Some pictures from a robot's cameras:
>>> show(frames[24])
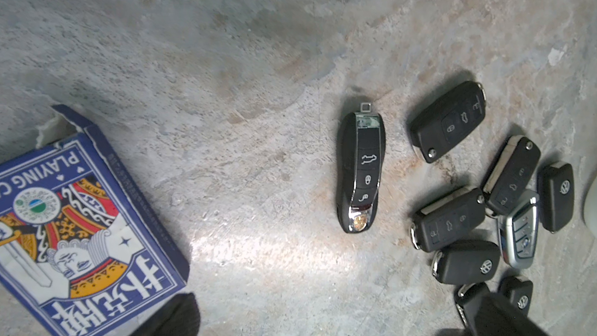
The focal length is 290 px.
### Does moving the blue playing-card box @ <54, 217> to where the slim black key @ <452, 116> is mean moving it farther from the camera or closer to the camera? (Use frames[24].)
farther

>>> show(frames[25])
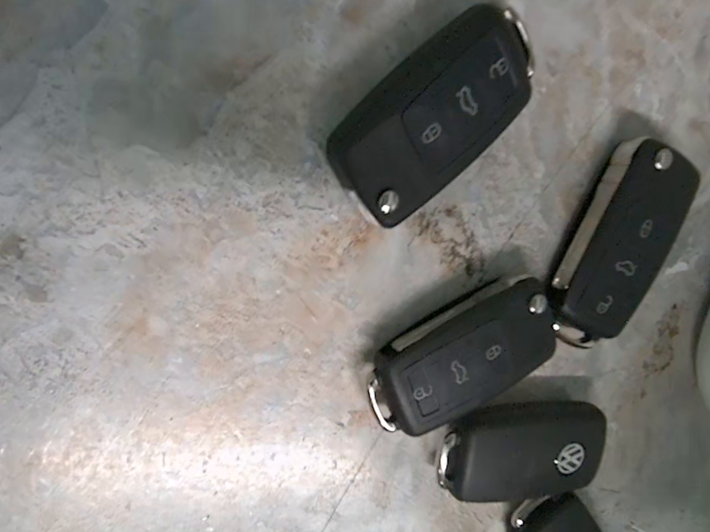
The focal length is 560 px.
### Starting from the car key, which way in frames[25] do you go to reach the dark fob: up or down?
up

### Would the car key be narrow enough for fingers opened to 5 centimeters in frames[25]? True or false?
True.

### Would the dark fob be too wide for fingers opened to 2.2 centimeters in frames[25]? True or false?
True.

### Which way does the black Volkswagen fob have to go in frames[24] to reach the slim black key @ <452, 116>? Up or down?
up

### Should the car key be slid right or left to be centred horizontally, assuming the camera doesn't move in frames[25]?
left

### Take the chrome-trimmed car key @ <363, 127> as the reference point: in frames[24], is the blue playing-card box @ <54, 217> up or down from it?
down

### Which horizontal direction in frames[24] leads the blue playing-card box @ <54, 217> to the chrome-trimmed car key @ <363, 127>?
right

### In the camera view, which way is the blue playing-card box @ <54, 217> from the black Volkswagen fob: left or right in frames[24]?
left

